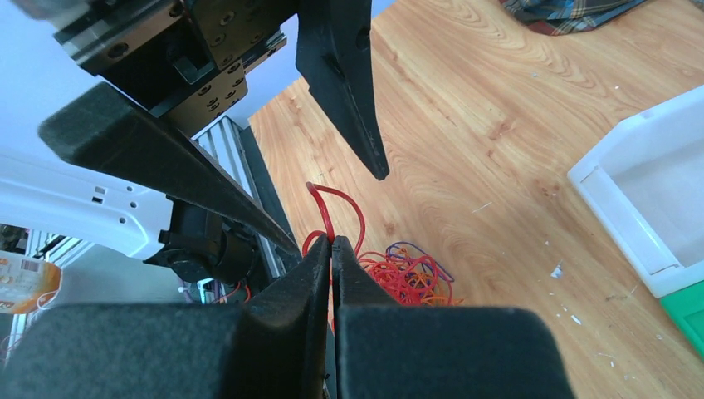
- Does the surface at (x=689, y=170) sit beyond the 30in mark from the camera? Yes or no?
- No
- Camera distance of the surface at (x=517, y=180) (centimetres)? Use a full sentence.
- In camera coordinates, the surface at (x=517, y=180) has a depth of 37.5cm.
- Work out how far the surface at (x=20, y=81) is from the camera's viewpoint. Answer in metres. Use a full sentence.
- Seen from the camera, the surface at (x=20, y=81) lies at a depth of 0.500m.
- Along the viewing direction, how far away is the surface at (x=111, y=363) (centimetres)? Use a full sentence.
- The range from the camera to the surface at (x=111, y=363) is 3.0cm.
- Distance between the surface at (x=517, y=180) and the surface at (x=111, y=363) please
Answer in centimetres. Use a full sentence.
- The real-world distance between the surface at (x=517, y=180) and the surface at (x=111, y=363) is approximately 40.0cm.
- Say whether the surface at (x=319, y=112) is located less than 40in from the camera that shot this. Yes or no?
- Yes
